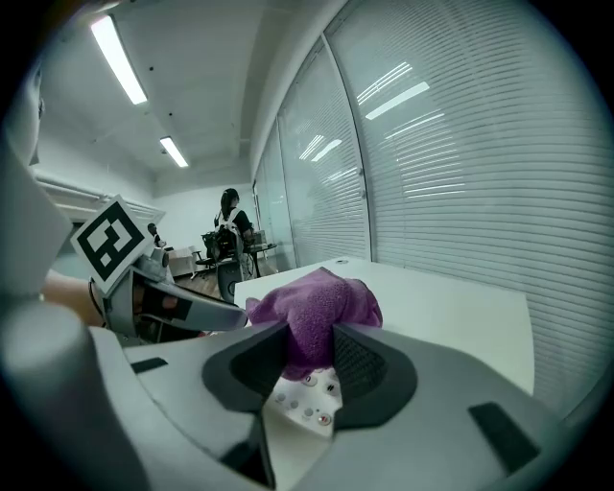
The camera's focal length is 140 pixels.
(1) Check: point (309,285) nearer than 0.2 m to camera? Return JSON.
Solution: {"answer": true}
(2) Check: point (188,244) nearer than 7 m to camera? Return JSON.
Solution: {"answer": true}
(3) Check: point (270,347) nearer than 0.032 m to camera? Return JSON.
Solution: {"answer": false}
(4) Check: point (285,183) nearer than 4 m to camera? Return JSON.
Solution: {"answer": true}
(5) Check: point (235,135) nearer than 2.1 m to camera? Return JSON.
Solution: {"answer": false}
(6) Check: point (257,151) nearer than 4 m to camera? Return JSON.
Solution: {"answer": true}
